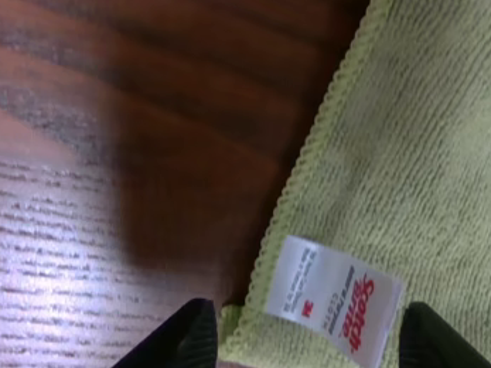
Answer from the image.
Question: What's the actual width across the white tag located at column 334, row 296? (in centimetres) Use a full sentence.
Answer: The real width of the white tag located at column 334, row 296 is roughly 2.1 centimetres.

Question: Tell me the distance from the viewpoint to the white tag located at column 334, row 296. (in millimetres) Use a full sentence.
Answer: The range from the camera to the white tag located at column 334, row 296 is 114 millimetres.

